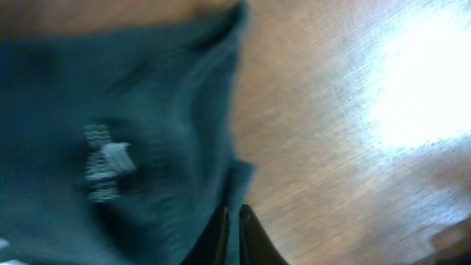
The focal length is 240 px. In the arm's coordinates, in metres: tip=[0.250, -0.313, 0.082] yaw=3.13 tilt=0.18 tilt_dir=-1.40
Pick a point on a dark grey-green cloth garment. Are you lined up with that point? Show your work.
Dark grey-green cloth garment: at (136, 82)
Where the gripper would land: (238, 144)
Gap right in the picture ≈ -0.071 m
Gap up in the picture ≈ 0.046 m
Picture right, in the arm's axes = (cos(yaw), sin(yaw)) = (cos(3.13), sin(3.13)) = (-1.000, 0.012)
Picture up, in the arm's axes = (-sin(yaw), cos(yaw)) = (-0.012, -1.000)
Move = gap right · picture right + gap up · picture up = -0.071 · (-1.000, 0.012) + 0.046 · (-0.012, -1.000) = (0.070, -0.047) m
Goal = tip + move = (0.250, -0.313) + (0.070, -0.047) = (0.320, -0.360) m
Length of the move = √(0.070² + (-0.047)²) = 0.084 m
Lined up (within 0.02 m)? 0.084 ≥ 0.02, so no
